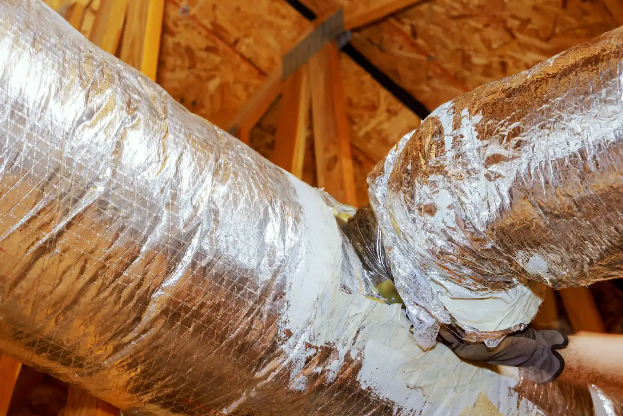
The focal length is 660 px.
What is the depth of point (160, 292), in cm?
93.1
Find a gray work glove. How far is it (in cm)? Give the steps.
Pixel: (513, 351)
Edge pixels: (437, 340), (562, 357)
Apparent size = sqrt((562 - 437)^2 + (357 - 340)^2) = 126 px
Physical size ≈ 21.4 cm
Distance from the camera = focal length * physical size / apparent size = 660 * 21.4 / 126 = 112.1 cm
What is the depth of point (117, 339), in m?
0.932
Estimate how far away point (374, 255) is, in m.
1.120
